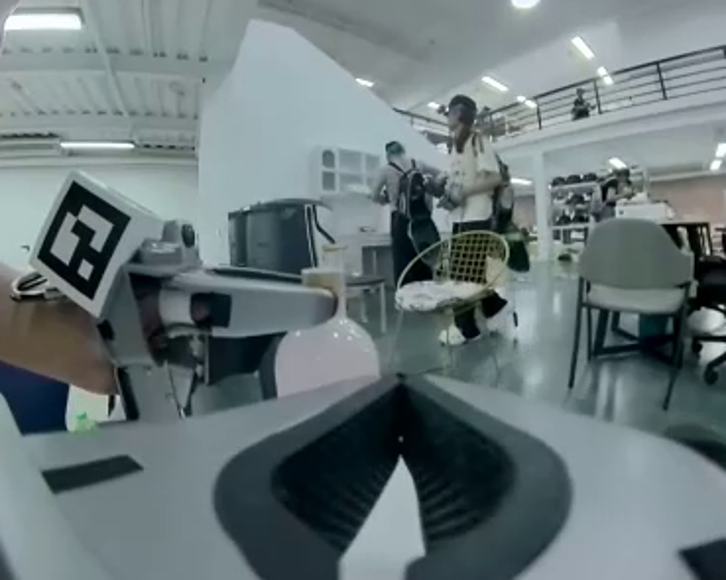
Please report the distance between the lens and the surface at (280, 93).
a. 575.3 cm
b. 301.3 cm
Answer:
b
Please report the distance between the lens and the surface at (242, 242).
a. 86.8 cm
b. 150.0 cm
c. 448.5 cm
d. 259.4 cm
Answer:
d
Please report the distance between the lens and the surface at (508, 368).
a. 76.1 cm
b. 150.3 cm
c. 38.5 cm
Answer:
b
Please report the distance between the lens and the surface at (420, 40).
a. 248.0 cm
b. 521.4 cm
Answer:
b
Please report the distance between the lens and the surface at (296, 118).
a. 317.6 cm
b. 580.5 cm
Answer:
a
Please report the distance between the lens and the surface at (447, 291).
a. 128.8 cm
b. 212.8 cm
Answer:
a
